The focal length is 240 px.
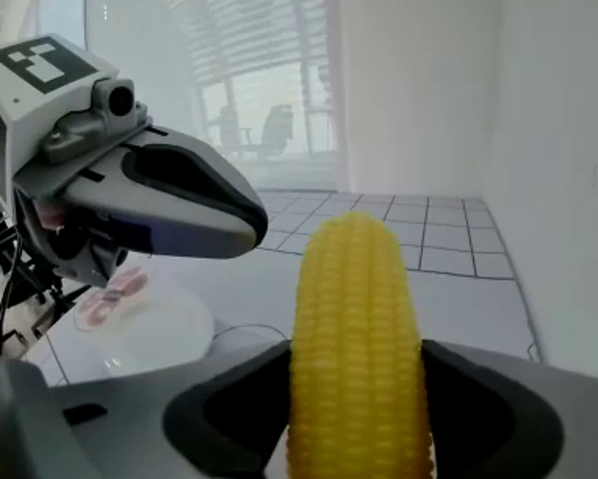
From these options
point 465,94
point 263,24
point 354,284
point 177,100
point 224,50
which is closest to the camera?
point 354,284

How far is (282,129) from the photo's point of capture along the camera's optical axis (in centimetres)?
50.8

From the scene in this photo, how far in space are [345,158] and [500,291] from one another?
0.367 metres

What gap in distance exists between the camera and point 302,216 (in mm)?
429

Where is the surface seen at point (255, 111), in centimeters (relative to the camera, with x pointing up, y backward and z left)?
(29.2, -51.4, 11.0)

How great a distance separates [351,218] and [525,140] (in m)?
0.276

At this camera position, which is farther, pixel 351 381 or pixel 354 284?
pixel 354 284

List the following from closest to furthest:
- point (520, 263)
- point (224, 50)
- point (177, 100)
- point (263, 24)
point (520, 263), point (263, 24), point (224, 50), point (177, 100)

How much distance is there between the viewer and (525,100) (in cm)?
17.3

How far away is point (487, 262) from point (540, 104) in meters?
0.196

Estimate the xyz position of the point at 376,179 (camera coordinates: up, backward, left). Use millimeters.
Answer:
(122, -441, -151)

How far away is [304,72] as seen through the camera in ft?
1.372

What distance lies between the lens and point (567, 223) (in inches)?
4.37

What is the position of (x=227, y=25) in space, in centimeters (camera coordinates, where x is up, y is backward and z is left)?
(47.3, -42.7, 19.0)

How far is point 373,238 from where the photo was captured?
3.78 inches

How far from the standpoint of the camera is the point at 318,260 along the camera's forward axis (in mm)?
97

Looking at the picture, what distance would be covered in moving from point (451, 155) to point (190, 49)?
673 millimetres

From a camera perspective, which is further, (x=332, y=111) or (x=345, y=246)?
(x=332, y=111)

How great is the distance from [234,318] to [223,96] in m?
0.523

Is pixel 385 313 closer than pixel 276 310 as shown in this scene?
Yes

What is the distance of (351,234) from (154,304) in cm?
29.4

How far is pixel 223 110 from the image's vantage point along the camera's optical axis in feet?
1.809

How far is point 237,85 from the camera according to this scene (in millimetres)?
498
